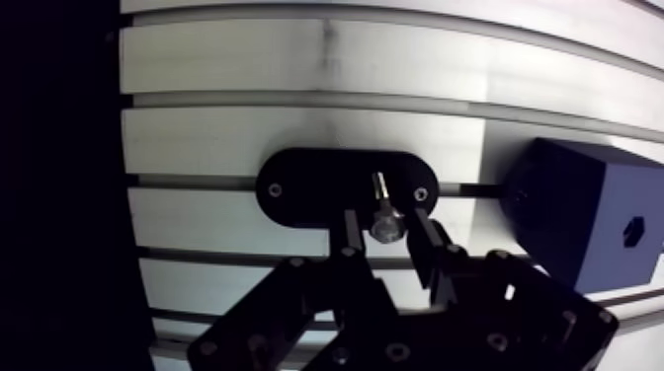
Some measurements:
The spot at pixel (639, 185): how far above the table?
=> Roughly 70mm.
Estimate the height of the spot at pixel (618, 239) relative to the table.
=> Roughly 70mm.
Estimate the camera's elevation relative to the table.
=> Roughly 211mm.
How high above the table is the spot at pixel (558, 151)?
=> Roughly 28mm.
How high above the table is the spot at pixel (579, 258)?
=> Roughly 67mm.
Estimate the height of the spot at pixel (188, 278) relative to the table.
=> Roughly 0mm.
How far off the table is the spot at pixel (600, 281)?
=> Roughly 71mm.
